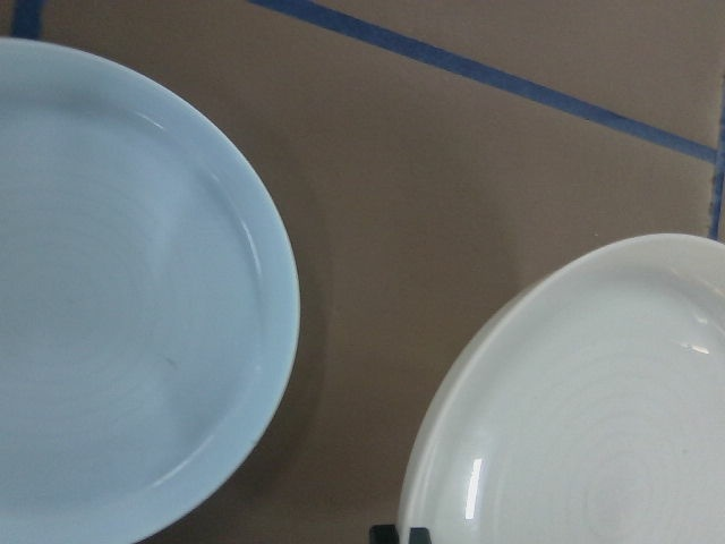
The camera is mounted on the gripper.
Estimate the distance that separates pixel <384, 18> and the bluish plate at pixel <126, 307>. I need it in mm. 180
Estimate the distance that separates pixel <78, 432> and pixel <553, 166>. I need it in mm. 265
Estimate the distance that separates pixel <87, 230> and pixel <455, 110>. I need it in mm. 182
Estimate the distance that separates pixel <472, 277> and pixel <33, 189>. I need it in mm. 200
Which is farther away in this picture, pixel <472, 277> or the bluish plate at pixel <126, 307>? pixel <472, 277>
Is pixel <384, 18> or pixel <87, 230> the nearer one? pixel <87, 230>
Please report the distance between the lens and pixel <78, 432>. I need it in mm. 201
